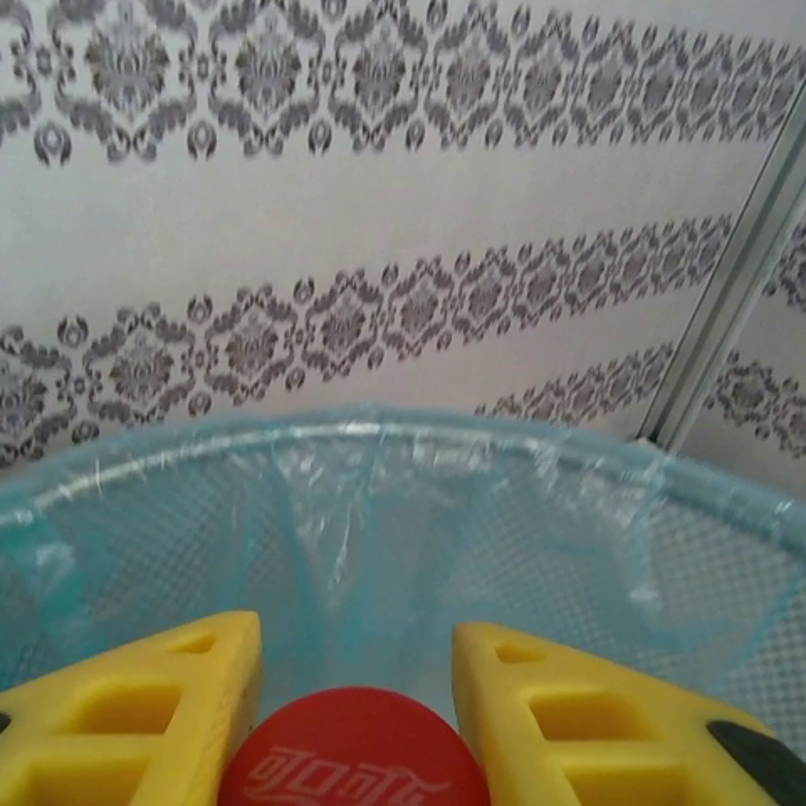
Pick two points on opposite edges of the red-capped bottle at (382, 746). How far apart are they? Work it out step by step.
Physical size ~ 2.4 cm
Opposite edges: (242, 746), (465, 746)
Apparent size = 465 - 242 = 223 px
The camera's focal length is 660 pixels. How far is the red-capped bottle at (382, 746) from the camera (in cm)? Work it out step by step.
Depth = focal length * physical size / apparent size = 660 * 2.4 / 223 = 7.1 cm
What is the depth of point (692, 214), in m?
0.552
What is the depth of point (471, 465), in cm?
17.3
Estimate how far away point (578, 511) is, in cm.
17.2
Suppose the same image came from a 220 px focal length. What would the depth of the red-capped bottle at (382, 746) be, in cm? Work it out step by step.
Depth = focal length * physical size / apparent size = 220 * 2.4 / 223 = 2.4 cm
